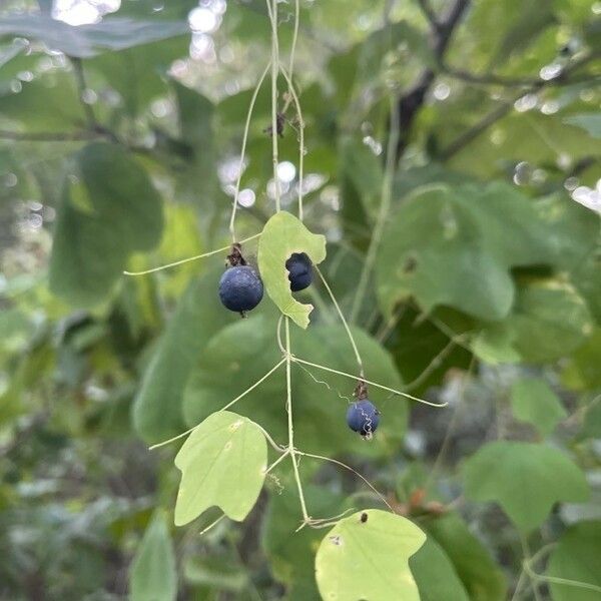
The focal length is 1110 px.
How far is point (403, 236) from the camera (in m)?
0.355
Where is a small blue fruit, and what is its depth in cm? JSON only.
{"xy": [240, 288], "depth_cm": 22.4}
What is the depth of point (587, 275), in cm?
36.6
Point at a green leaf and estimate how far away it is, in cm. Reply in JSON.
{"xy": [308, 386], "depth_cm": 31.1}
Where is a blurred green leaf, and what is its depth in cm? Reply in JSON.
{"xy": [458, 249], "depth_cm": 35.4}
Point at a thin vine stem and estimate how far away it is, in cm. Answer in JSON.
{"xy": [381, 212], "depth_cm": 37.9}
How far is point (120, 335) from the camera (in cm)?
50.7
